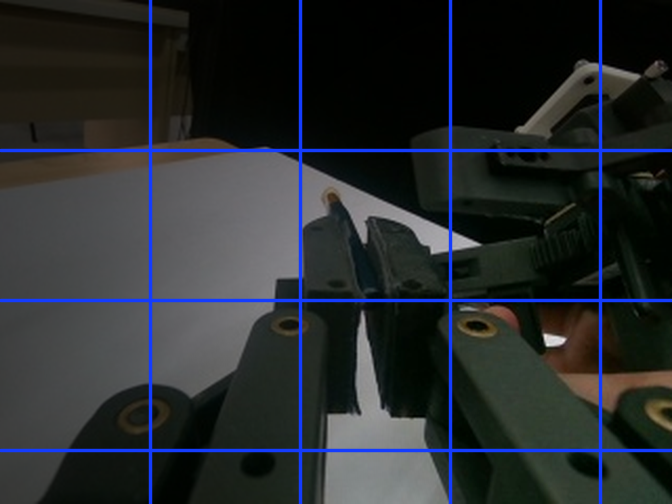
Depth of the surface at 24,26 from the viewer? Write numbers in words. One hundred twenty-nine centimetres
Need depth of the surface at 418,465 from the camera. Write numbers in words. Twenty-four centimetres
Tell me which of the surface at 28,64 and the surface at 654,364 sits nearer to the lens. The surface at 654,364
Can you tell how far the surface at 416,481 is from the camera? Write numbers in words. Twenty-three centimetres
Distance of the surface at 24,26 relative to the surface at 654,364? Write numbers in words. One hundred sixty-eight centimetres
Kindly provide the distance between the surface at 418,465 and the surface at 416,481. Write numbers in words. One centimetre
